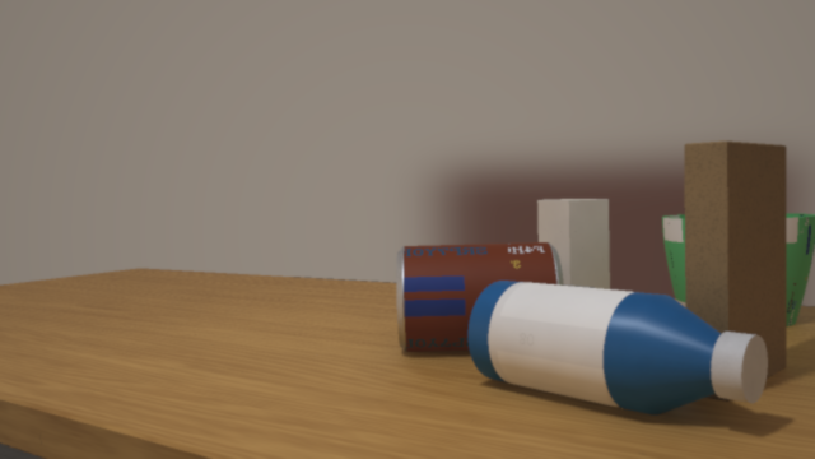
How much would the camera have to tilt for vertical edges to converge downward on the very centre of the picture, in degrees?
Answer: 87 degrees
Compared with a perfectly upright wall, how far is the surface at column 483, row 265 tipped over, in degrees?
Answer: 43 degrees
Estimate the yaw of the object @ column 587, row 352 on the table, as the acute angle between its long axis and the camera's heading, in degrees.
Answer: 43 degrees
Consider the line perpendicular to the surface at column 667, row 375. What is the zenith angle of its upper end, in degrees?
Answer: 81 degrees
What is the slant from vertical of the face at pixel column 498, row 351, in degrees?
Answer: 9 degrees
